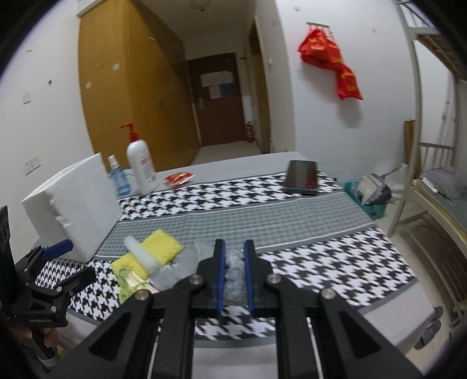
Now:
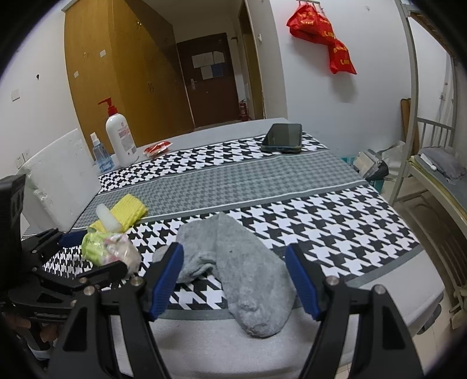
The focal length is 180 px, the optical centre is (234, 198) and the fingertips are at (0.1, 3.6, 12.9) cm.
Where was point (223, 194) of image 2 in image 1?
[254, 237]
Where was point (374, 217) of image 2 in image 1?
[380, 257]
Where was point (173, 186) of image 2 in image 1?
[203, 224]
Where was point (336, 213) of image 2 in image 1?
[349, 255]
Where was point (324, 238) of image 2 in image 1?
[340, 277]
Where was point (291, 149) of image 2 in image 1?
[310, 191]
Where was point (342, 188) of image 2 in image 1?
[354, 231]
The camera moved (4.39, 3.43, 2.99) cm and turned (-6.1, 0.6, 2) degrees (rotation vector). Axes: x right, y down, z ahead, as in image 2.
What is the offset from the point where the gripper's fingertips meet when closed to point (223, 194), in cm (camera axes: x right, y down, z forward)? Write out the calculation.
In image 1: (254, 237)
Lens distortion: small
Corrected for the turn = (254, 237) rotated by (6.1, -0.6, -2) degrees = (253, 217)
Shift in x = 253 − 223 = 30 px
Pixels from centre = 253 − 234 = 19 px
Depth = (focal length × move right − pixels from centre × move ahead) / shift = (180 × 4.39 − 19 × 2.99) / 30 = (790.2 − 56.81) / 30 = 733.39 / 30 = 24.4 cm
Right of the camera = (x − centre x) × depth / focal length = (223 − 234) × 24.4 / 180 = -1.5 cm
Down from the camera = (y − centre y) × depth / focal length = (194 − 198) × 24.4 / 180 = -0.5 cm
Offset = (right, down, depth) − fingertips = (-1.5, -0.5, 24.4) − (0.1, 3.6, 12.9) = (-1.6, -4.1, 11.5) cm
Would the fingertips close on that exact spot? no
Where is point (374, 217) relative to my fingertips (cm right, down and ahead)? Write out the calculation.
In image 1: (380, 257)
Lens distortion: too large to triangulate
Estimated depth ≈ 15.6 cm
Right of the camera ≈ 16.0 cm
Down from the camera ≈ 2.2 cm
Offset = (right, down, depth) − fingertips = (16.0, 2.2, 15.6) − (0.1, 3.6, 12.9) = (15.9, -1.4, 2.7) cm
Would the fingertips close on that exact spot? no
